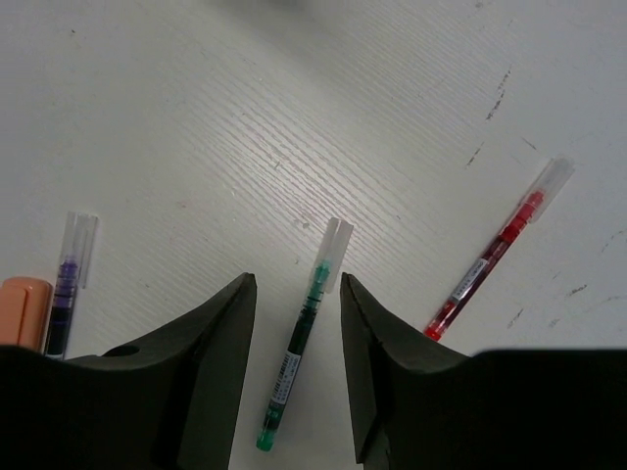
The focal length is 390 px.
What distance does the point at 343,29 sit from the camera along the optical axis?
24.3 cm

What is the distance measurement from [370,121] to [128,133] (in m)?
0.15

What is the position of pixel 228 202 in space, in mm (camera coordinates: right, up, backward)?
(-52, 24, -235)

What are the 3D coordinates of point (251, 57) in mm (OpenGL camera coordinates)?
(-39, 115, -240)

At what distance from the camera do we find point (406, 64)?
0.800 feet

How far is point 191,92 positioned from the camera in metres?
0.24

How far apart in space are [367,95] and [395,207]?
73 mm

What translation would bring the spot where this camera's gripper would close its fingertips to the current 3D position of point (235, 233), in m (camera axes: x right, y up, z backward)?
(-0.041, 0.021, -0.084)

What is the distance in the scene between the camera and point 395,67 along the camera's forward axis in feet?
0.80

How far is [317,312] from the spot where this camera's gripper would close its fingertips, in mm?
89

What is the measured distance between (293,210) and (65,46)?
174 millimetres

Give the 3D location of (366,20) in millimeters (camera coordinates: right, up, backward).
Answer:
(34, 142, -244)

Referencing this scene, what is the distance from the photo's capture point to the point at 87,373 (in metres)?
0.04

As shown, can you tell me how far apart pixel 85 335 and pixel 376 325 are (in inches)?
8.01

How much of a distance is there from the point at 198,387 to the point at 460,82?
0.24m

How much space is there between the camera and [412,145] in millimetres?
241

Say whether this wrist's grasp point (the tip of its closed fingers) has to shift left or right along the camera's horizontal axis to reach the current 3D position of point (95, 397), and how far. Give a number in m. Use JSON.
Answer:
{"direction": "left", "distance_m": 0.021}

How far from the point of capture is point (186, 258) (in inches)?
9.12

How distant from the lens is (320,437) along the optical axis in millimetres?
230

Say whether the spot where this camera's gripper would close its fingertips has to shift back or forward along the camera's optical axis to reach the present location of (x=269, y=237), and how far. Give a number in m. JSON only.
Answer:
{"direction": "forward", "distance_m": 0.085}

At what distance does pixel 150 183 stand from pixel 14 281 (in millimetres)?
93

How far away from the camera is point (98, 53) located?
23.5cm
